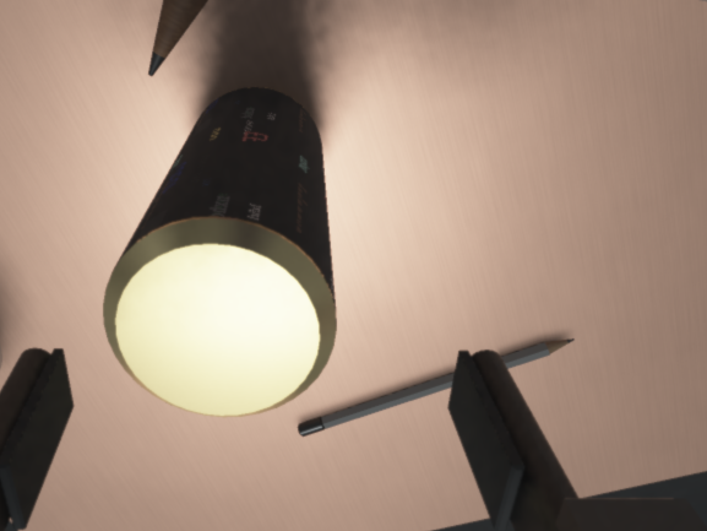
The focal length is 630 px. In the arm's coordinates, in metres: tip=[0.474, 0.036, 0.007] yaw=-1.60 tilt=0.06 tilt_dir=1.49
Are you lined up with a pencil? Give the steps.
Pencil: at (420, 390)
Where the gripper would land: (263, 353)
Offset right in the picture ≈ 0.069 m
Offset up in the picture ≈ -0.108 m
Picture right, in the arm's axes = (cos(yaw), sin(yaw)) = (cos(-1.60), sin(-1.60)) = (-0.029, -1.000)
Picture up, in the arm's axes = (-sin(yaw), cos(yaw)) = (1.000, -0.029)
Move = offset right * picture right + offset up * picture up = 0.069 * (-0.029, -1.000) + (-0.108) * (1.000, -0.029) = (-0.110, -0.066) m
Goal = tip + move = (0.474, 0.036) + (-0.110, -0.066) = (0.364, -0.030) m
Distance to move = sqrt((-0.110)^2 + (-0.066)^2) = 0.128 m
Lined up (within 0.02 m)? 0.128 >= 0.02, so no
